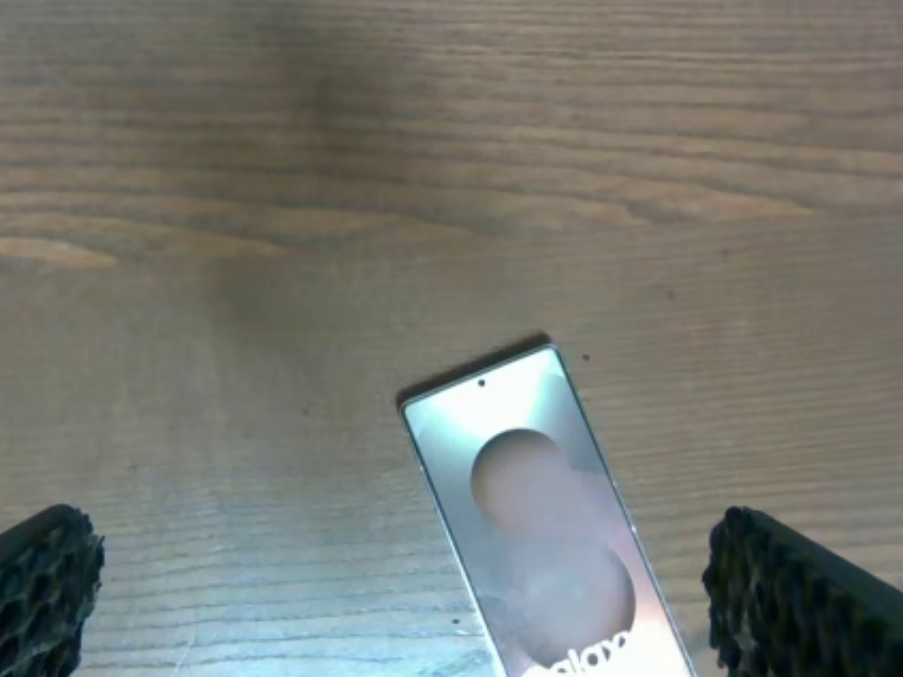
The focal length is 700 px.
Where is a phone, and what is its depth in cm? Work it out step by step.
Pixel: (562, 581)
Edge pixels: (465, 574), (624, 507)
Apparent size = sqrt((624 - 465)^2 + (574 - 507)^2) = 173 px
Physical size: about 7.6 cm
Distance = focal length * physical size / apparent size = 700 * 7.6 / 173 = 30.8 cm
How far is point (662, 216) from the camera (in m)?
0.343
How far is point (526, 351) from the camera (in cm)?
32.1
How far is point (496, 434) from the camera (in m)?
0.302
